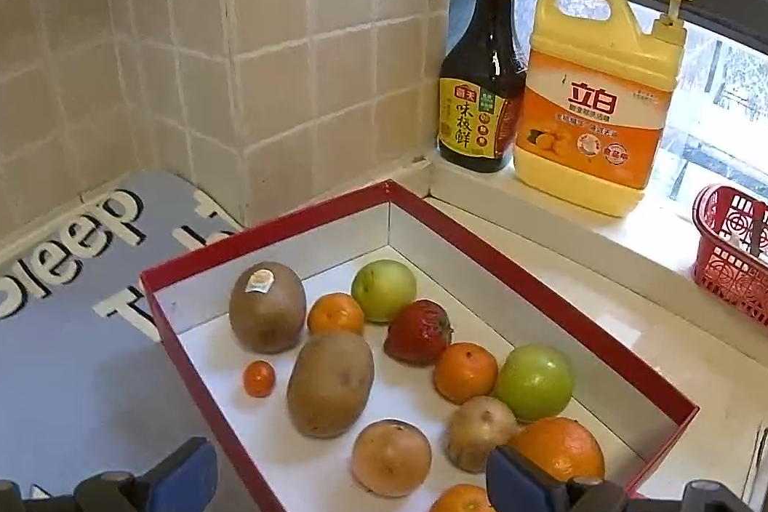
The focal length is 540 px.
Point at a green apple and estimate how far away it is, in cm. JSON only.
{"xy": [534, 381], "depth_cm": 31.6}
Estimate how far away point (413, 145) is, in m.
0.555
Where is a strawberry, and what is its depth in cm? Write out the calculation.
Location: (417, 332)
Edge pixels: (397, 360), (441, 307)
Apparent size = √((441 - 397)² + (360 - 307)²) = 69 px
Physical size ≈ 4.7 cm
Depth = focal length × physical size / apparent size = 540 × 4.7 / 69 = 36.8 cm
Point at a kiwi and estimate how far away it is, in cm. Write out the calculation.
Location: (268, 299)
Edge pixels: (267, 262), (267, 353)
Apparent size = 353 - 262 = 91 px
Physical size ≈ 6.4 cm
Depth = focal length × physical size / apparent size = 540 × 6.4 / 91 = 38.0 cm
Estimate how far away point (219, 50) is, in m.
0.347
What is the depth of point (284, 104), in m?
0.402
